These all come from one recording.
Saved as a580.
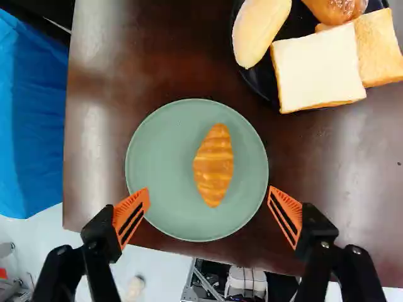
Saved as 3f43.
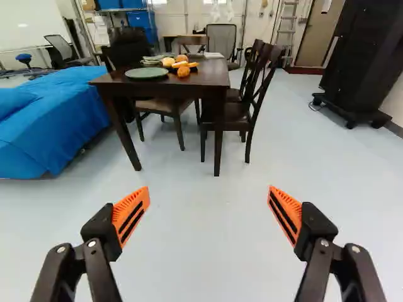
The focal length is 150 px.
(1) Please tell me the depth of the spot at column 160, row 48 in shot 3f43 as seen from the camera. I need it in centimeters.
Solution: Somewhere near 404.5 centimetres.
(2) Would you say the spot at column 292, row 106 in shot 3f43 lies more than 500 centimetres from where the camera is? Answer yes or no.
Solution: no
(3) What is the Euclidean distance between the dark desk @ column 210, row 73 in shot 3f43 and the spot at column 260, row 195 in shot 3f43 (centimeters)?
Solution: The distance is about 92.4 centimetres.
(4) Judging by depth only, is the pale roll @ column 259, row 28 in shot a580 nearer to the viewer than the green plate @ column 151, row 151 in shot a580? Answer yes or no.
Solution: yes
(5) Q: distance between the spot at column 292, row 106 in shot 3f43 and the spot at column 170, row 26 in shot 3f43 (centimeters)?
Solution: Best guess: 373.4 centimetres.
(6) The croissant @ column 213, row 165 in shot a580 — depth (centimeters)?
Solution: Somewhere near 23.5 centimetres.
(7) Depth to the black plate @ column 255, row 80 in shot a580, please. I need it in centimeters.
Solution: It's about 25.4 centimetres away.
